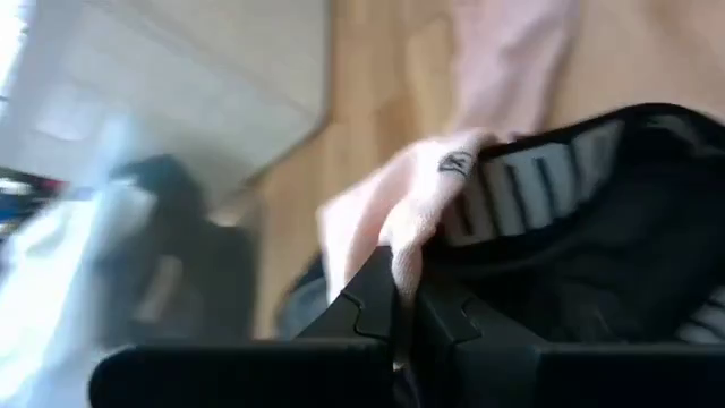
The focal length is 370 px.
**Work out how far point (x=569, y=255) is from the camera's viewpoint.
A. 2.1in B. 3.5in C. 5.7in**
C. 5.7in

**I want to know how far point (x=205, y=320) is from the camera.
A. 5.5in B. 2.6in C. 11.6in D. 1.2in**
C. 11.6in

**Give me the depth of point (x=312, y=43).
A. 15.2in B. 30.9in**
A. 15.2in

**what depth is point (x=79, y=238) at
A. 9.8in B. 6.0in C. 2.3in D. 3.7in**
A. 9.8in

**What is the depth value of point (x=645, y=272)?
A. 5.4in B. 3.1in**
A. 5.4in

**Compute the depth of point (x=561, y=245) in camera coordinates.
A. 53.8in B. 25.4in C. 5.7in D. 12.0in**
C. 5.7in

